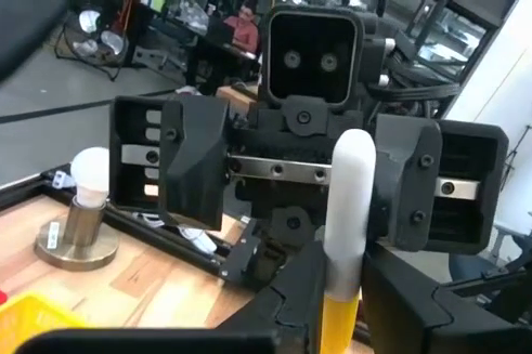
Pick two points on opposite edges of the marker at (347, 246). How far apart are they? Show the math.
Real span: about 1.1 cm
Opposite edges: (323, 243), (364, 248)
Span in the image = sqrt((364 - 323)^2 + (248 - 243)^2) = 41 px
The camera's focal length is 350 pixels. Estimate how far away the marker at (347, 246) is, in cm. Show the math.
Depth = focal length * real span / span in the image = 350 * 1.1 / 41 = 9.4 cm
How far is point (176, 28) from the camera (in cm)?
414.6
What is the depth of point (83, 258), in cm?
45.6
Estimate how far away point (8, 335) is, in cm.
32.6
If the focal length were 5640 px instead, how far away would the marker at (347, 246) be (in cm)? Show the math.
Depth = focal length * real span / span in the image = 5640 * 1.1 / 41 = 151.3 cm
